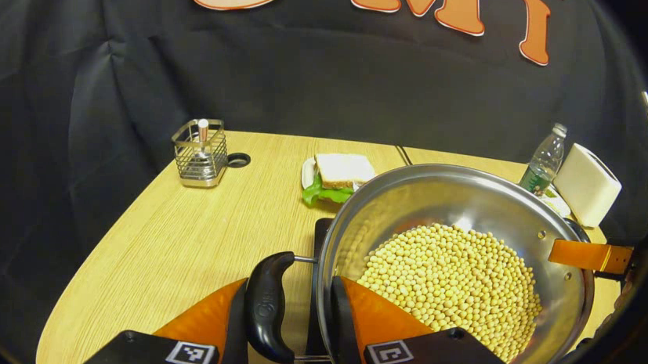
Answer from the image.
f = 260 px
[request] Camera-to-pixel (396,30) range in centimeters? Just the number.
[reply] 47
[request] Camera-to-pixel (214,228) range in centimeters? Just the number.
[reply] 35
[request] Camera-to-pixel (443,234) range in centimeters? Just the number.
[reply] 22
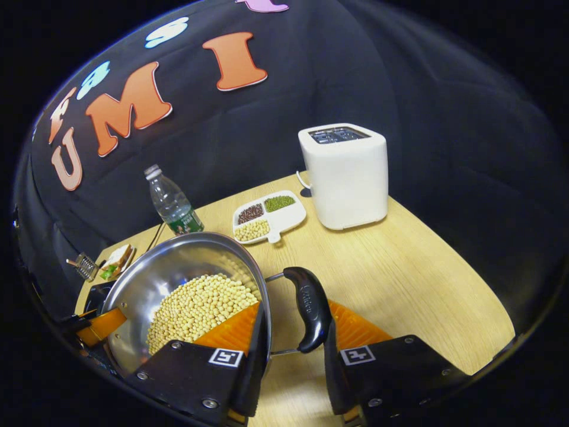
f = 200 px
[request] Camera-to-pixel (177,315) range in centimeters? Just the number.
[reply] 18
[request] Camera-to-pixel (310,341) range in centimeters? Just the number.
[reply] 9
[request] Camera-to-pixel (215,265) range in centimeters? Just the number.
[reply] 22
